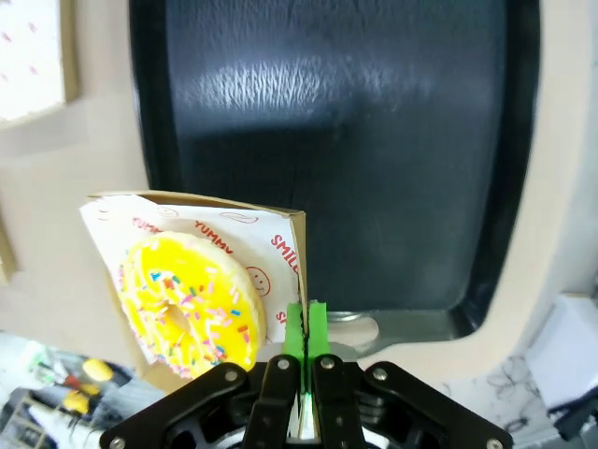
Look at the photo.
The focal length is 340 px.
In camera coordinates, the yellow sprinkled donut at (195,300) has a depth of 5.9 inches.
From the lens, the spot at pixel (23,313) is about 14.6 inches away.
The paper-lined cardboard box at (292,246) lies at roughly 5.5 inches from the camera.
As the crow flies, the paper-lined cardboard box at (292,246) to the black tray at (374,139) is 5.1 inches.
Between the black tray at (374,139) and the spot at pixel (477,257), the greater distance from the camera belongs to the spot at pixel (477,257).
